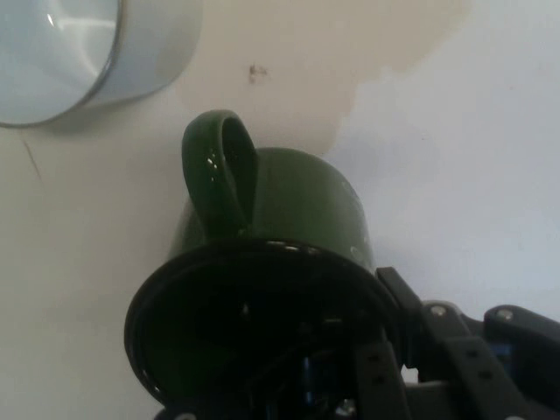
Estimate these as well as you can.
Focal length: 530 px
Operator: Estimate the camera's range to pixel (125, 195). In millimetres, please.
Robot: Approximately 318 millimetres.
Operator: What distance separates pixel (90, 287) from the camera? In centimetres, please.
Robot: 34.5 centimetres, roughly.
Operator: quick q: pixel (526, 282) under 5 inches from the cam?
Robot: No
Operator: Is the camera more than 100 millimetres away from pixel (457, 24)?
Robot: Yes
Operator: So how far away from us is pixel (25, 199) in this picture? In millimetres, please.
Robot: Depth: 332 millimetres.
